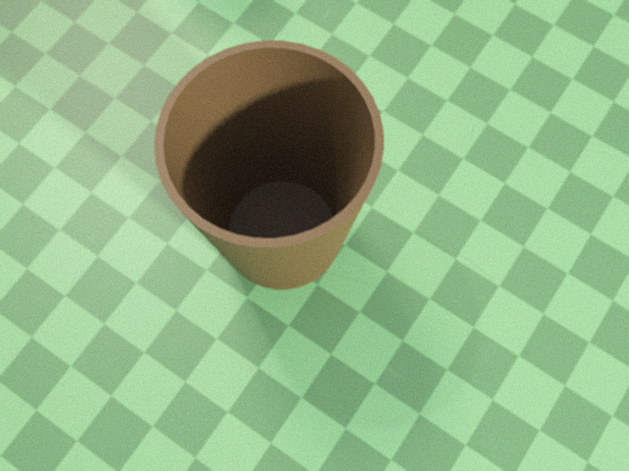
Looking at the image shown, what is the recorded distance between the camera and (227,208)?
1.042ft

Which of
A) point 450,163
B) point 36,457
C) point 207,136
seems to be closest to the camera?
point 207,136

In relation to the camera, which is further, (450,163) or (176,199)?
(450,163)

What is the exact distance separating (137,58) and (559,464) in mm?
262

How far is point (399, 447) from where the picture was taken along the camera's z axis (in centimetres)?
29.7

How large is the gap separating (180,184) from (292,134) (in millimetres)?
64

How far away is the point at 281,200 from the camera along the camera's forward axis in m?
0.328

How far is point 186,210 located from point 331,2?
0.589ft

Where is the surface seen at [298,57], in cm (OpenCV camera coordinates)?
(-0.6, -6.1, 25.3)

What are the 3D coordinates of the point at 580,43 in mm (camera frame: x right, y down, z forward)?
(129, -93, 358)

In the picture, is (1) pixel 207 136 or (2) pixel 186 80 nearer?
(2) pixel 186 80

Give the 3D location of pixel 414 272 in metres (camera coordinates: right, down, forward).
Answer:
(0.043, 0.016, 0.321)

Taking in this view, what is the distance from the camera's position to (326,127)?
0.920 ft

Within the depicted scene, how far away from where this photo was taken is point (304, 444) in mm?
297

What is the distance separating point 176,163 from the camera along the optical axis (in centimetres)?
25.2

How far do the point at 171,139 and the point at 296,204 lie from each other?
0.299 feet

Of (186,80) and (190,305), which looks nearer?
(186,80)

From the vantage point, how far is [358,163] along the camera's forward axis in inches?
10.52

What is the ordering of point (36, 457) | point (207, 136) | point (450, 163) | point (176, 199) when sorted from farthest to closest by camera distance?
point (450, 163) > point (36, 457) > point (207, 136) > point (176, 199)

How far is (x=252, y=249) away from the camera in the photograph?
232 mm

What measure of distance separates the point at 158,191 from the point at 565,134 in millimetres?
188

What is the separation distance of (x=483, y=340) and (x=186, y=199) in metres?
0.142

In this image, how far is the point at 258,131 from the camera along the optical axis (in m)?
0.294
